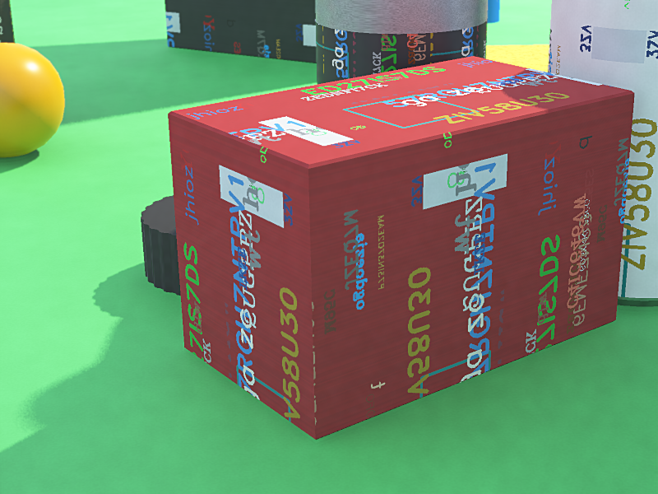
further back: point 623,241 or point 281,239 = point 623,241
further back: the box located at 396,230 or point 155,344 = point 155,344
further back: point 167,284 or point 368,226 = point 167,284
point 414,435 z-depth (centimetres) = 30.9
